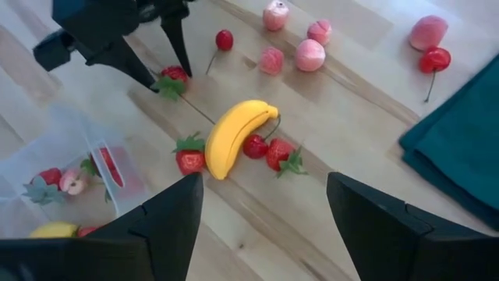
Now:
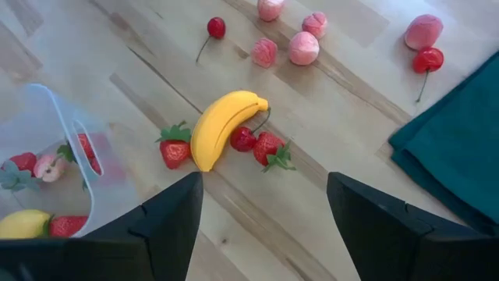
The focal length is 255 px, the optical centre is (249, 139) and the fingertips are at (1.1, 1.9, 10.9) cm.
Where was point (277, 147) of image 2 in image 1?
[289, 153]
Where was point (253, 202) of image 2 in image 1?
[268, 207]
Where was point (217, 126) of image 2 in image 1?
[229, 135]
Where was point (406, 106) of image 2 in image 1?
[415, 106]
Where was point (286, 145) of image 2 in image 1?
[297, 150]
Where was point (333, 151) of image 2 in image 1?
[344, 154]
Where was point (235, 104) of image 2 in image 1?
[246, 114]
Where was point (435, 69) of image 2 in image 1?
[442, 69]
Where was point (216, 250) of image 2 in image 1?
[233, 255]
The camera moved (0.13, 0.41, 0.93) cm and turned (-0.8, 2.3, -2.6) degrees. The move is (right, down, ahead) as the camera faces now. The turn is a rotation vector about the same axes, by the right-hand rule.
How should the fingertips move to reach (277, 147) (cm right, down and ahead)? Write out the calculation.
Same point in image 1: (289, 153)
Lens distortion: small
With the camera's turn undone = (289, 153) rotated by (0.8, -2.3, 2.6) degrees = (278, 151)
Disparity in y = 151 - 147 = 4 px, too small to triangulate
Depth by eye: about 23.7 cm
Right of the camera = (x - centre x) * depth / focal length = (277 - 249) * 23.7 / 255 = 2.6 cm
Down from the camera = (y - centre y) * depth / focal length = (147 - 139) * 23.7 / 255 = 0.7 cm
Offset = (right, down, depth) - fingertips = (2.6, 0.7, 23.7) - (1.1, 1.9, 10.9) = (1.5, -1.2, 12.8) cm
Is that point where the fingertips would close? no
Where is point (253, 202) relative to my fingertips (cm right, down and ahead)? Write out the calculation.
Same point in image 1: (268, 207)
Lens distortion: small
With the camera's turn undone = (268, 207) rotated by (0.8, -2.3, 2.6) degrees = (255, 204)
Disparity in x = 255 - 253 = 2 px, too small to triangulate
Depth by eye: about 25.8 cm
Right of the camera = (x - centre x) * depth / focal length = (253 - 249) * 25.8 / 255 = 0.4 cm
Down from the camera = (y - centre y) * depth / focal length = (202 - 139) * 25.8 / 255 = 6.4 cm
Offset = (right, down, depth) - fingertips = (0.4, 6.4, 25.8) - (1.1, 1.9, 10.9) = (-0.7, 4.5, 14.9) cm
Is that point where the fingertips would close? no
